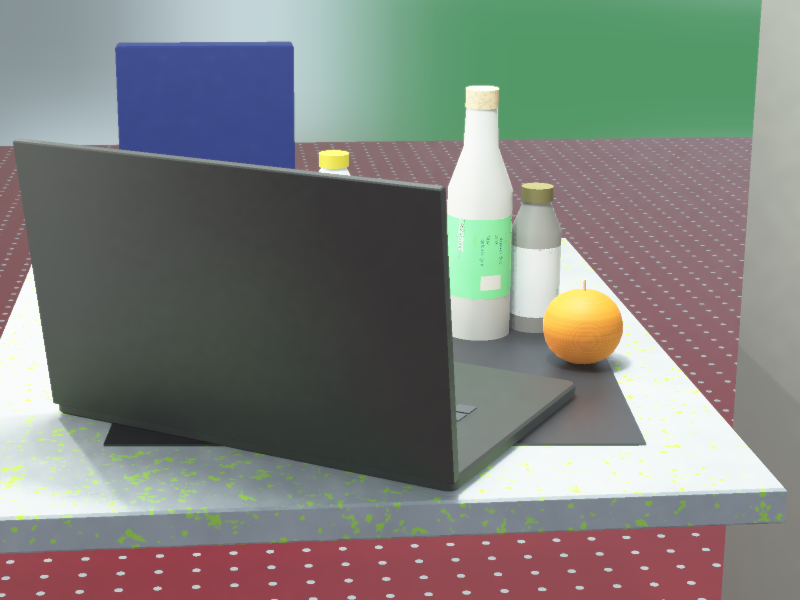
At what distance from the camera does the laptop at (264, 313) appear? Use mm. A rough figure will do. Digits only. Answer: 1174
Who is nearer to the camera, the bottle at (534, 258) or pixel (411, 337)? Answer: pixel (411, 337)
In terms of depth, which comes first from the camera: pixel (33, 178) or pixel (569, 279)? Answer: pixel (33, 178)
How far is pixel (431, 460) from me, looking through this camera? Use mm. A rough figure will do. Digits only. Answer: 1154
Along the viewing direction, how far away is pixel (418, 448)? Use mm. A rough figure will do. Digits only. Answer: 1156
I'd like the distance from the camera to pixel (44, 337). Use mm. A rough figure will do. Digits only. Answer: 1286
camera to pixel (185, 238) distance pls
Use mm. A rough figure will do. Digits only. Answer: 1182
